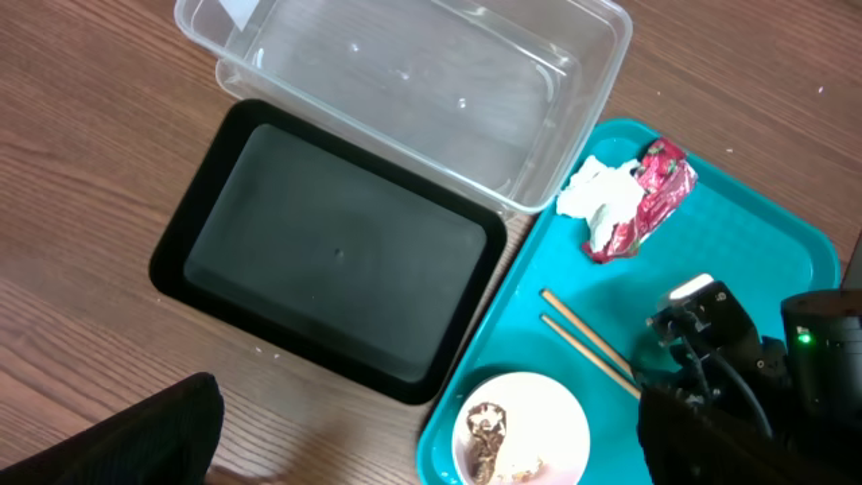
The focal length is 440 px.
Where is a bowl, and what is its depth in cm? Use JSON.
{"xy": [546, 418], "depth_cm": 39.9}
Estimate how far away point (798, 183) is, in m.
0.462
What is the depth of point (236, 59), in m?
0.331
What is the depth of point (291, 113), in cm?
40.3
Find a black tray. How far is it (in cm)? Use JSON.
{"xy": [327, 251], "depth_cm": 41.3}
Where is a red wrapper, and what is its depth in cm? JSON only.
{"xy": [666, 175], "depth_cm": 42.2}
